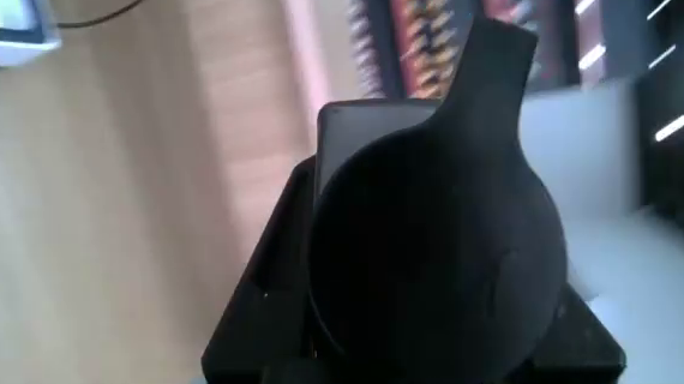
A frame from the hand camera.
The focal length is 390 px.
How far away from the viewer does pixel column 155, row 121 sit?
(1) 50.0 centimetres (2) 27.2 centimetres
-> 1
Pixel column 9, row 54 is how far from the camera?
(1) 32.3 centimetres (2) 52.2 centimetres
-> 1
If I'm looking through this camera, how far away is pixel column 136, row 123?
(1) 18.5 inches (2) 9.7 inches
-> 1
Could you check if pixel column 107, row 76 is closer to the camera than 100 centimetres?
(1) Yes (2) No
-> 1
